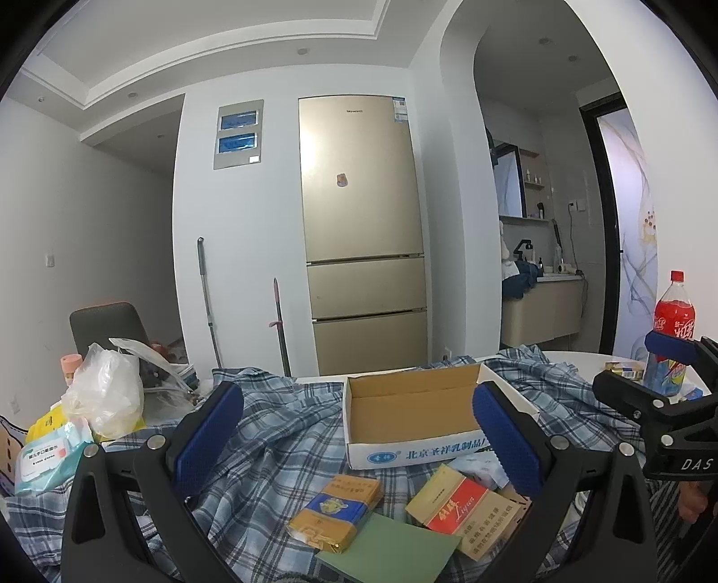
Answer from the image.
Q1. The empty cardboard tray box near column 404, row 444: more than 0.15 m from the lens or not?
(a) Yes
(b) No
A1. (a)

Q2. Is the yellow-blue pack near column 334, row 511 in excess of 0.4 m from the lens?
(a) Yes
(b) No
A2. (b)

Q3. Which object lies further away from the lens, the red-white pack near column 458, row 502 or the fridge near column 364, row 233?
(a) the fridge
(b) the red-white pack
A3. (a)

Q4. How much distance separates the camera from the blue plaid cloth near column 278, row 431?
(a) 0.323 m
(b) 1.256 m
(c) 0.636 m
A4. (a)

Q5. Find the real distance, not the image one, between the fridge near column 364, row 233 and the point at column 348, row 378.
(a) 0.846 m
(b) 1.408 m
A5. (a)

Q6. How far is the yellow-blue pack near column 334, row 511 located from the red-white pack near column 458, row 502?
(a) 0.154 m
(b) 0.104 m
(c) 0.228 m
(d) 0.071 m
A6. (b)

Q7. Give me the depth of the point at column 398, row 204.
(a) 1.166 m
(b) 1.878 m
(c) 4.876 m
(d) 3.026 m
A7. (a)

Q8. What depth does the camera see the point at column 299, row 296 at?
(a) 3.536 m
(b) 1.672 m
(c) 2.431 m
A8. (b)

